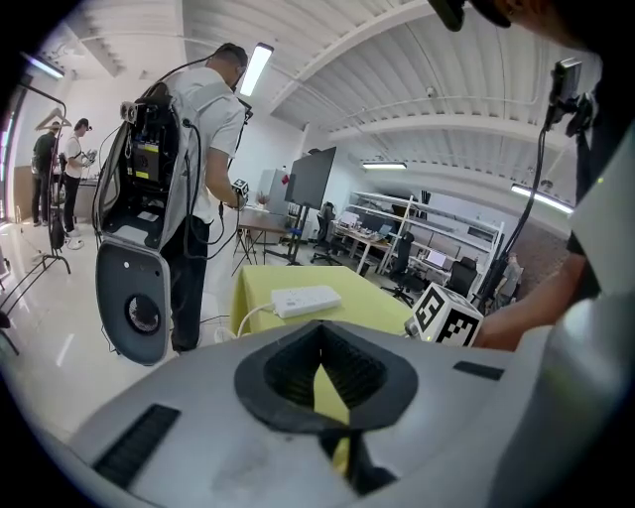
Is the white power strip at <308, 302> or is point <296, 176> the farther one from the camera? point <296, 176>
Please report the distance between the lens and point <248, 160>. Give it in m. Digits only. 2.621
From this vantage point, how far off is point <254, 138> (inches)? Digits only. 98.3
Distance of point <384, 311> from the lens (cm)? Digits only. 55.3
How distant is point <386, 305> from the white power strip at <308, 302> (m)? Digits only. 0.381
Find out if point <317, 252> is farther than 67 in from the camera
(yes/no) Yes.
